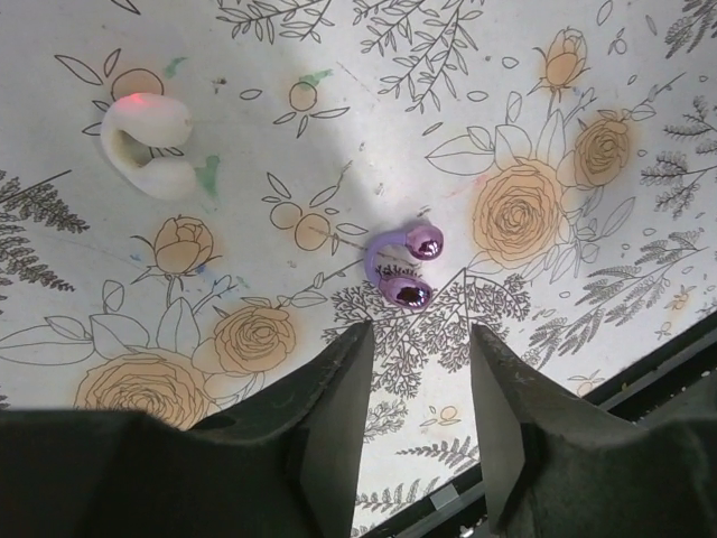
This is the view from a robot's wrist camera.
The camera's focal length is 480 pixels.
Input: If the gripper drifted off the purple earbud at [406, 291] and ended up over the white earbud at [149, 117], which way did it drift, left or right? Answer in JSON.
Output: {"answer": "left"}
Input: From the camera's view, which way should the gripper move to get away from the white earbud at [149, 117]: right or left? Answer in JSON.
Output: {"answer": "right"}
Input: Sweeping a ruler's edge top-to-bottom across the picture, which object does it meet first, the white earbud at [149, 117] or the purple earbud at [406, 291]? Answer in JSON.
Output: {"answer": "the white earbud"}
